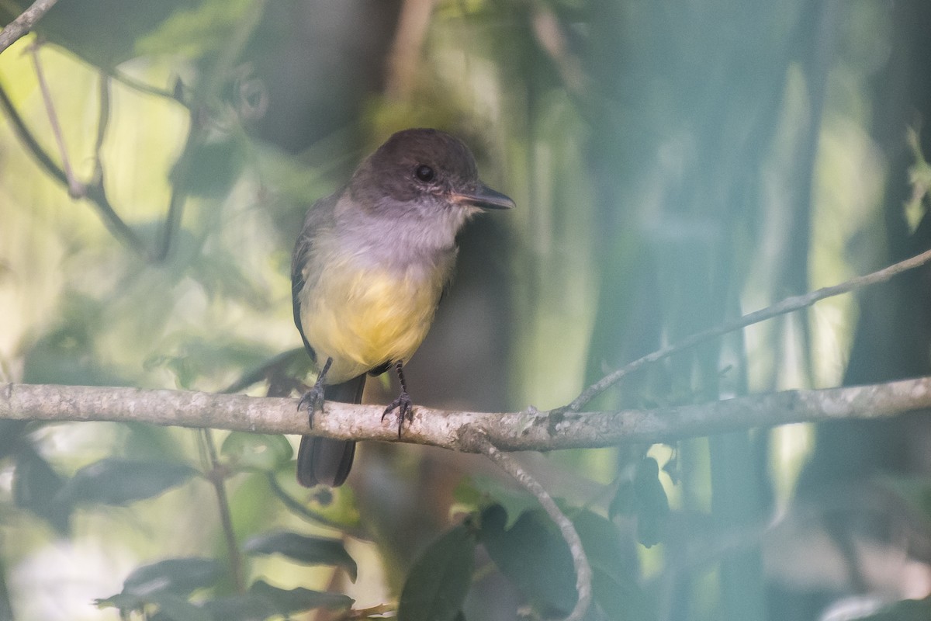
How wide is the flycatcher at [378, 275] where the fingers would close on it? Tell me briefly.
About 56 millimeters, judging by the image.

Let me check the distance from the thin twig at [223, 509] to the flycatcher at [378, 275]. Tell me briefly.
roughly 108 millimeters

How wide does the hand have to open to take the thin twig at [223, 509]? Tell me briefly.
Just about 4 millimeters.

